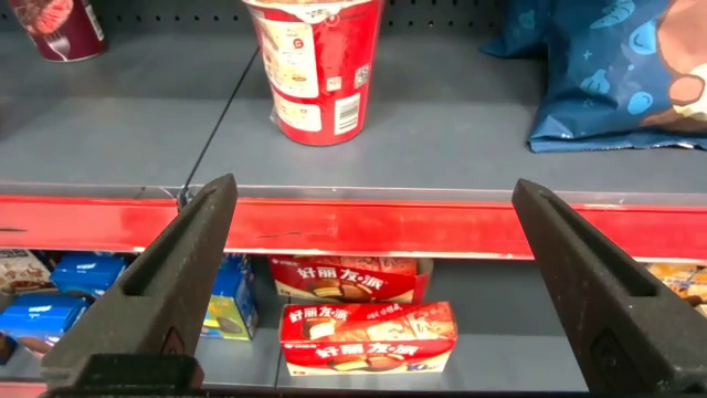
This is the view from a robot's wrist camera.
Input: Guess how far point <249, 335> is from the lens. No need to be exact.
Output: 54 centimeters.
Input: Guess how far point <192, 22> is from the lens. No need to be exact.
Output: 45 centimeters.
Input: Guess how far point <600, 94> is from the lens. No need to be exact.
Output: 25 centimeters.
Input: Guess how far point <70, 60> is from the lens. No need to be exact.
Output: 39 centimeters.
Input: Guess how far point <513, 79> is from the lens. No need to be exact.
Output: 37 centimeters.
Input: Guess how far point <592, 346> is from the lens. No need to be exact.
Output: 8 centimeters.
